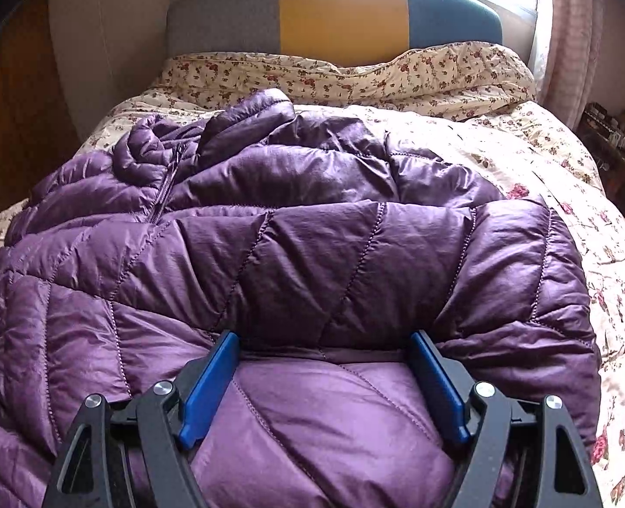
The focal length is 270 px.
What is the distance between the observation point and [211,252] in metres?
0.116

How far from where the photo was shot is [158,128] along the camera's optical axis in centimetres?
22.7

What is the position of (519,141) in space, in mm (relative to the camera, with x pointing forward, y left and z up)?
(395, -422, 241)

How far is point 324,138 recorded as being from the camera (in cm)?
17.1

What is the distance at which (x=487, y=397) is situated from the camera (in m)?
0.057

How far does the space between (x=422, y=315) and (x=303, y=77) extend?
704 mm

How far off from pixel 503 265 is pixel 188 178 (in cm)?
19.3

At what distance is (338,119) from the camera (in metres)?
0.176

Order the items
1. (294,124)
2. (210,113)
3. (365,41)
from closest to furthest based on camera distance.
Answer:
(294,124) < (210,113) < (365,41)

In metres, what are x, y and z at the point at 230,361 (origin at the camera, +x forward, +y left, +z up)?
(0.095, 0.032, -0.041)

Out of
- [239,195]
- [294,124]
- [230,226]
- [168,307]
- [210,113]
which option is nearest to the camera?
[168,307]

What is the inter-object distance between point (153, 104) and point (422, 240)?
73.8 centimetres

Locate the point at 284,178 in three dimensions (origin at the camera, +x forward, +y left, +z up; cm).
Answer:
(14.9, 1.6, 4.3)

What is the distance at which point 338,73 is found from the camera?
569 mm

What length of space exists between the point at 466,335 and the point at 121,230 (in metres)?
0.174

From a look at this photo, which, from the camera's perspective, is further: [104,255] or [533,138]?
[533,138]

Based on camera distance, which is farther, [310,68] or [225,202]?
[310,68]

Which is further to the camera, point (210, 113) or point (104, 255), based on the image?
point (210, 113)

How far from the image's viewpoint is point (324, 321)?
107mm

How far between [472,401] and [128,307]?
13.8cm

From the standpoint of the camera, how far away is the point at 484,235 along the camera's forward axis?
0.361ft

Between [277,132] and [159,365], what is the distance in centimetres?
16.0

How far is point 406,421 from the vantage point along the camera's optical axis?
0.226 ft
